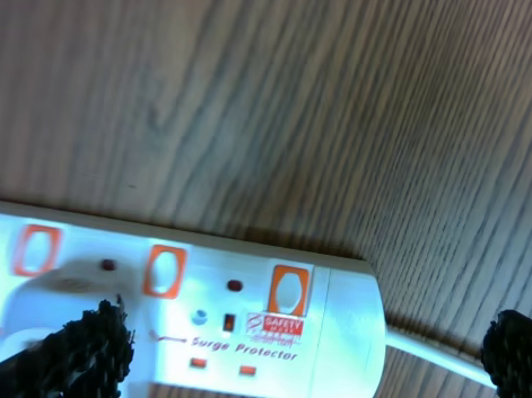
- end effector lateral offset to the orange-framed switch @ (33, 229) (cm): left by 12.1
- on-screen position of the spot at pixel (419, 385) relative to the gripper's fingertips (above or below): below
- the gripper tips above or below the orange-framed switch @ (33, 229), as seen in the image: below
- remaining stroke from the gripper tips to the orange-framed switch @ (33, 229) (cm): 6.1
